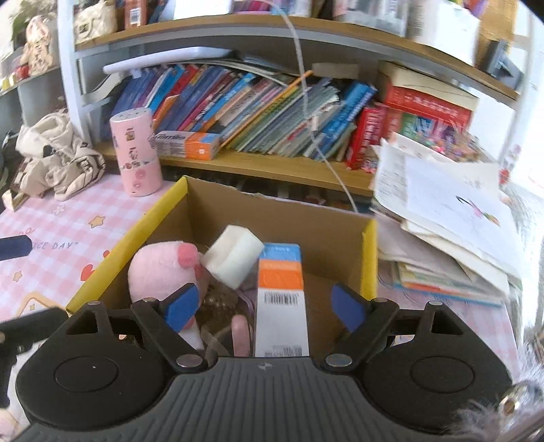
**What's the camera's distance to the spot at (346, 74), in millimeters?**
I'd estimate 442 millimeters.

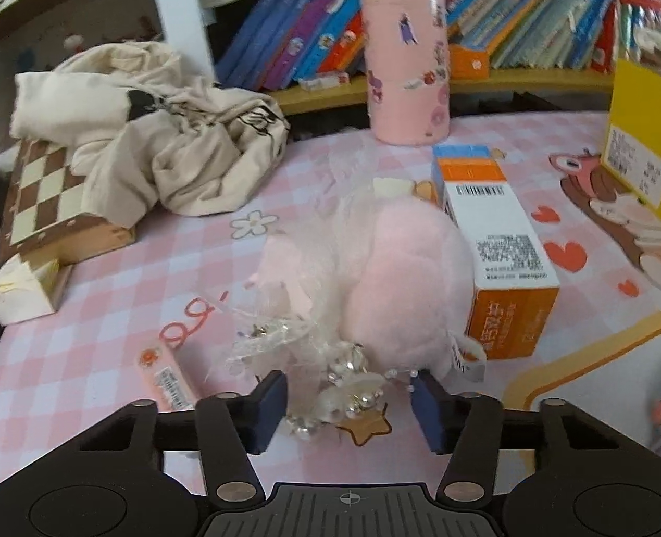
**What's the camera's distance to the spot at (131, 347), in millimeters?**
I'd estimate 229 millimeters.

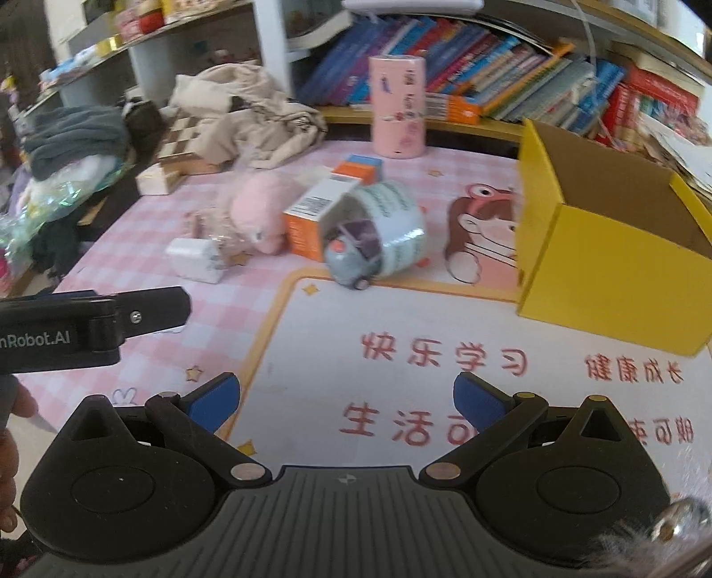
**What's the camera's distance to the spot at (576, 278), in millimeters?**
I'd estimate 217 millimeters.

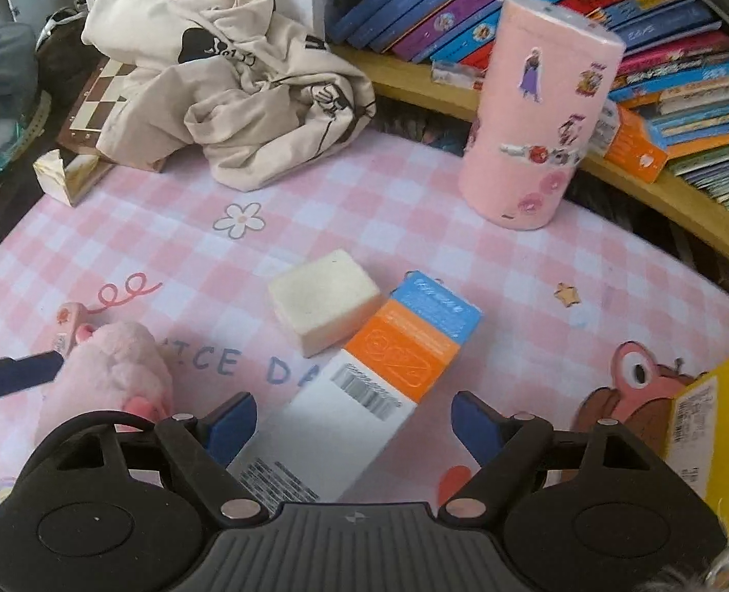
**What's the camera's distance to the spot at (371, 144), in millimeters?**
I'd estimate 329 millimeters.

